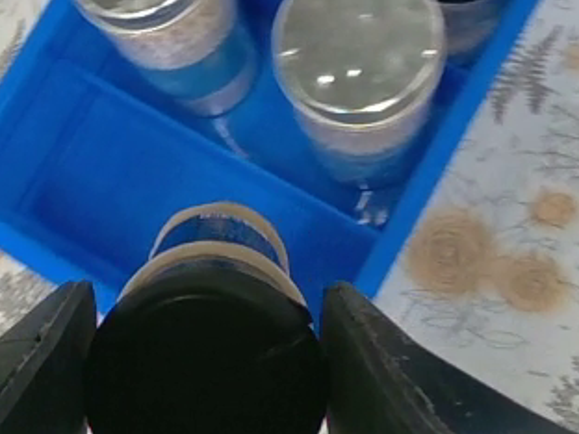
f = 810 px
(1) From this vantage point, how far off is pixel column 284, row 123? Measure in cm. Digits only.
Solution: 43.2
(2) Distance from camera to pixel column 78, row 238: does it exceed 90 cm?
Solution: no
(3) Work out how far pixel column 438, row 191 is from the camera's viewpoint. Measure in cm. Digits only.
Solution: 42.3
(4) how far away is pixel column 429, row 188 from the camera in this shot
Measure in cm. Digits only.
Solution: 33.8
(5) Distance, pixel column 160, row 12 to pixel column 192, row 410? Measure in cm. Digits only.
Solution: 19.2
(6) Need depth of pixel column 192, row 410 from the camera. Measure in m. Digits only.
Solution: 0.133
